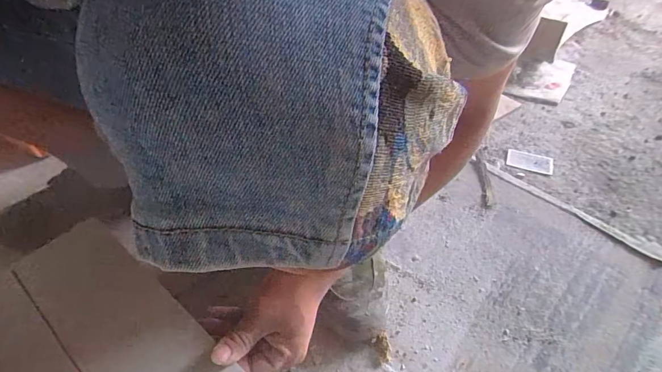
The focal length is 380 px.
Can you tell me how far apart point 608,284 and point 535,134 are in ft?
1.41

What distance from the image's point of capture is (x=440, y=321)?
1.571ft

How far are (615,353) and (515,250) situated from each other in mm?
158

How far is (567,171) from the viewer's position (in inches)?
28.75

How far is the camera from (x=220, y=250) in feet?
0.42

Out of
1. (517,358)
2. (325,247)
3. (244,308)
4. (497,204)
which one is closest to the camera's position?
(325,247)

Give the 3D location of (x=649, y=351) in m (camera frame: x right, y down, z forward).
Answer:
(0.361, 0.188, 0.435)

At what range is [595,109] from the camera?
883mm

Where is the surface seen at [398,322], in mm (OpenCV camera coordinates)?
(86, 172, 485)

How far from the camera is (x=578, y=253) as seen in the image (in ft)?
1.72

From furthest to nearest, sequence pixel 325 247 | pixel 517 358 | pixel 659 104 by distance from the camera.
pixel 659 104
pixel 517 358
pixel 325 247

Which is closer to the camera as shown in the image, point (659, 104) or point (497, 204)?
point (497, 204)

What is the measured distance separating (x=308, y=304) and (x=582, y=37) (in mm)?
1243

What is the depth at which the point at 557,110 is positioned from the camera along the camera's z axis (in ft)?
2.91

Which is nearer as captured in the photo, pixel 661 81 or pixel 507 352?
pixel 507 352

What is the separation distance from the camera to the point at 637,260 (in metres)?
0.52

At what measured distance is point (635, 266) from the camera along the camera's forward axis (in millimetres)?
515

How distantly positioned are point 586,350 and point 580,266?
0.12 m

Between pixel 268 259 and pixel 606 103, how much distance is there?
40.63 inches

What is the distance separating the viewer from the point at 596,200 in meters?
0.66

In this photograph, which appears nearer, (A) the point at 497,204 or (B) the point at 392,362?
(B) the point at 392,362

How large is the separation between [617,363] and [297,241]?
479 millimetres

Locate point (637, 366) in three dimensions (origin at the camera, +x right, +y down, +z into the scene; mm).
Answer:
(343, 202, 430)
